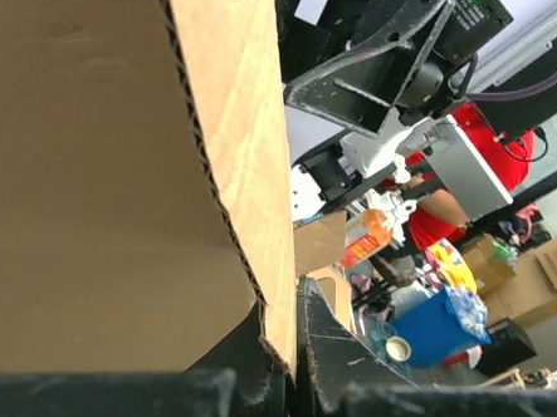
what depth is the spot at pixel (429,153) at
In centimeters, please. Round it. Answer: around 120 centimeters
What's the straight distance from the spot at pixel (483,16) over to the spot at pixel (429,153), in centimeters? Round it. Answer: around 84 centimeters
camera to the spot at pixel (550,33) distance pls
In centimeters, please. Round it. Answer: around 83 centimeters
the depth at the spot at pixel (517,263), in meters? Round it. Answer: around 4.06 meters
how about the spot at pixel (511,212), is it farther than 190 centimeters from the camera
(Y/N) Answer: Y
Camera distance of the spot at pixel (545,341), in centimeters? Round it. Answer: around 382 centimeters
